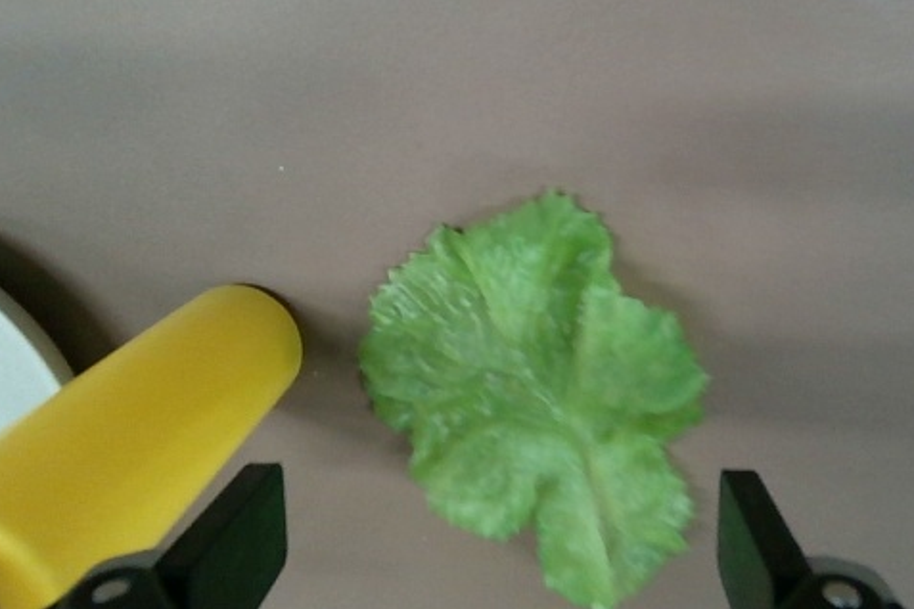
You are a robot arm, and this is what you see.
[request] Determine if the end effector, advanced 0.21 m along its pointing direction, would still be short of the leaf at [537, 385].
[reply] No
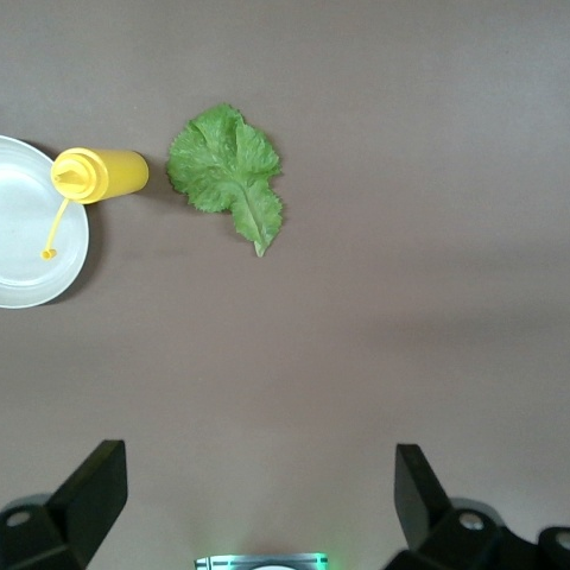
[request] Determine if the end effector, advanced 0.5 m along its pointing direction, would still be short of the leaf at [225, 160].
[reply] No
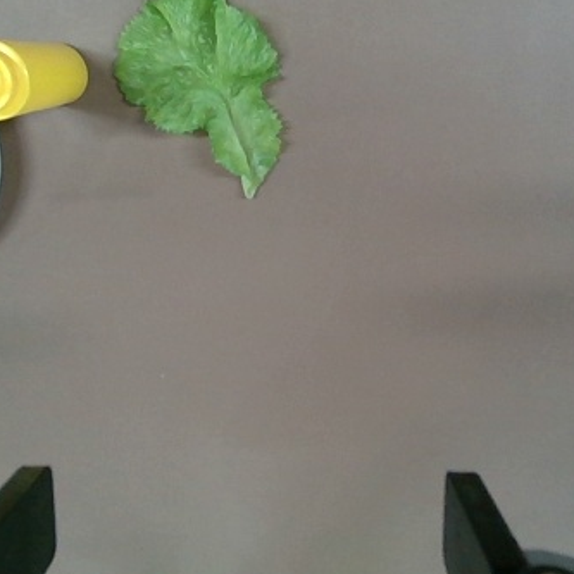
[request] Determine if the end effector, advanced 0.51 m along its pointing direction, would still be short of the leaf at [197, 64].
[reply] No
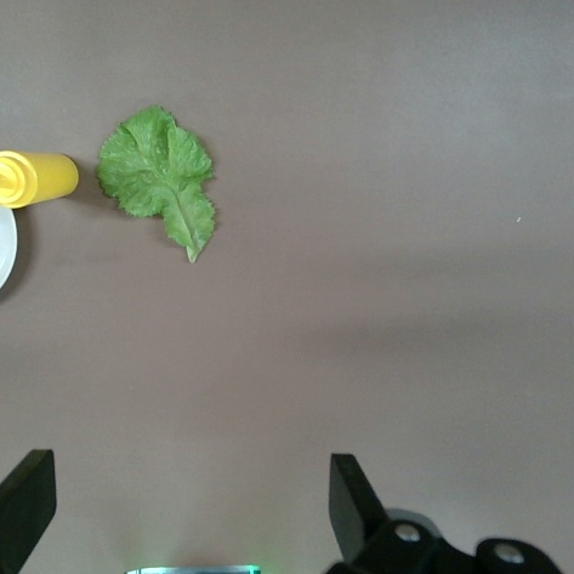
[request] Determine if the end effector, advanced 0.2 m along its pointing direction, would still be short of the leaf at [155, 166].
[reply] Yes
